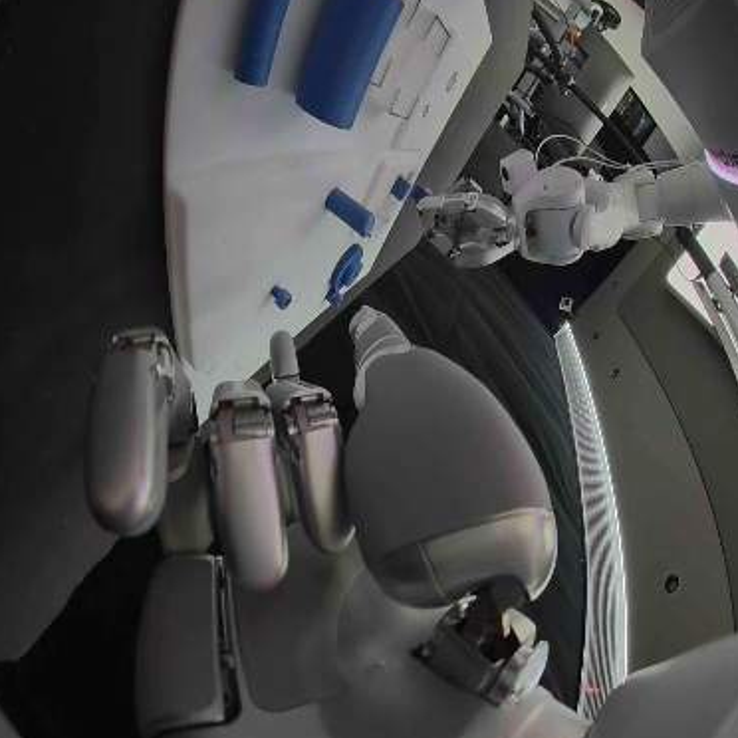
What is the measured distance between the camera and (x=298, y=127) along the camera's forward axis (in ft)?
0.411

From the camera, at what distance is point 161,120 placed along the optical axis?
2.57 inches

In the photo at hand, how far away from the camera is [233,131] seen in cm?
9.3

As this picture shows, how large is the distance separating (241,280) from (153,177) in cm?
7.7

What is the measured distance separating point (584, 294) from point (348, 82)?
4454 millimetres

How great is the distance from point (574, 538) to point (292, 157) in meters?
2.001

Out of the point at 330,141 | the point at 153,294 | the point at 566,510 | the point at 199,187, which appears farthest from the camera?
the point at 566,510

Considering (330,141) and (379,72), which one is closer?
(379,72)

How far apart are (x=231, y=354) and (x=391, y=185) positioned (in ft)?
0.789

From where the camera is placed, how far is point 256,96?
0.293 feet

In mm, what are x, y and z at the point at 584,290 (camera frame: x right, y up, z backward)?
(3154, 882, -3094)

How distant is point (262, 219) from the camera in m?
0.134

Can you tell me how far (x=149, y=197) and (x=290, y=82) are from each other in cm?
8.0

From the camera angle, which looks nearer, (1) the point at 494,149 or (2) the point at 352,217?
(2) the point at 352,217

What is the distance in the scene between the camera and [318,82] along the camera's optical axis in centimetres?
9.1

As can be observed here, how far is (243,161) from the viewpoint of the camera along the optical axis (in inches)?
4.32

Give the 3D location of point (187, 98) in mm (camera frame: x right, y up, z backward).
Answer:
(-67, 80, -64)

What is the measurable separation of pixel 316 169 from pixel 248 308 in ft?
0.298

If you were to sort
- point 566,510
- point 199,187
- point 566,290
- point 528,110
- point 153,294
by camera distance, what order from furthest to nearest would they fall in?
1. point 566,290
2. point 566,510
3. point 528,110
4. point 153,294
5. point 199,187

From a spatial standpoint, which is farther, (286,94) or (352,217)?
(352,217)

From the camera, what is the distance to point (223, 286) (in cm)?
13.7

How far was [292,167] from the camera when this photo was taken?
0.438 feet

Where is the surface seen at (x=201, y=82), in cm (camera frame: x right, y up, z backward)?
(-6.3, 8.5, -6.5)
